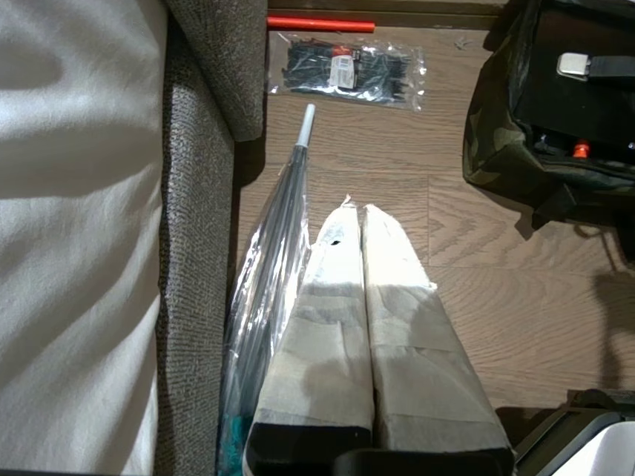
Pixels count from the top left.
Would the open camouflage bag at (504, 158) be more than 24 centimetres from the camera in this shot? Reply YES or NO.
YES.
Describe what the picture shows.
Looking down at a wood floor, the picture shows two pale wrapped gripper fingers next to a folded clear umbrella, with a grey upholstered bed frame and white bedding on the left, a plastic packet of black items and a red stick at the top, and a camouflage bag on the right.
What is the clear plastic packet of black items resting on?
It is resting on the wooden floor.
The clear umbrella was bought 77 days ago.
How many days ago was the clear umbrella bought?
77 days ago
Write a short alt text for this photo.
A gripper with two cloth-covered fingers points down at a wooden floor beside a bed, with an umbrella and a bag nearby.
